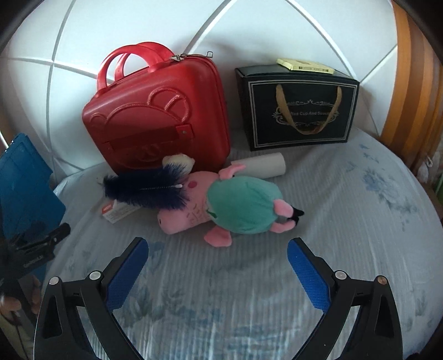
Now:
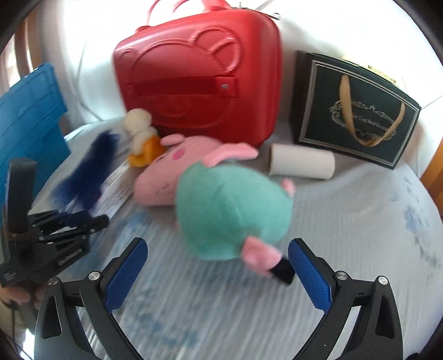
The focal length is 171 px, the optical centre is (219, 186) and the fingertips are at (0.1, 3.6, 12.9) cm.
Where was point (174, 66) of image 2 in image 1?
[140, 123]
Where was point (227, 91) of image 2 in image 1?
[187, 135]
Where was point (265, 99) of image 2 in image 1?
[216, 132]
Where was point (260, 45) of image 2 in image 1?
[203, 93]
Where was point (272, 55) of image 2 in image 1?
[213, 96]
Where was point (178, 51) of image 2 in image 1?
[139, 112]
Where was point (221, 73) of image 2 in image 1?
[178, 123]
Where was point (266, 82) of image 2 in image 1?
[214, 120]
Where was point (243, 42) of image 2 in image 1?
[188, 96]
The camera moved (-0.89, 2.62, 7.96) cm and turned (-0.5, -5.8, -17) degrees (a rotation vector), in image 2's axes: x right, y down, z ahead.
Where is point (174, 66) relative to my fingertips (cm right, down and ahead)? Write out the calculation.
Match in image 1: (140, 123)
Lens distortion: too large to triangulate
Depth by eye ≈ 18.8 cm
Right of the camera ≈ -6.2 cm
Down from the camera ≈ -16.8 cm
Offset = (right, down, depth) - fingertips = (-6.2, -16.8, 18.8) - (0.1, 3.6, 12.9) = (-6.3, -20.4, 5.9) cm
Between the fingers? no
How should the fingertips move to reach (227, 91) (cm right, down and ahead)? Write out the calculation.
Match in image 1: (187, 135)
Lens distortion: too large to triangulate
Depth by eye ≈ 19.3 cm
Right of the camera ≈ 1.0 cm
Down from the camera ≈ -12.2 cm
Offset = (right, down, depth) - fingertips = (1.0, -12.2, 19.3) - (0.1, 3.6, 12.9) = (0.9, -15.8, 6.4) cm
Between the fingers? no
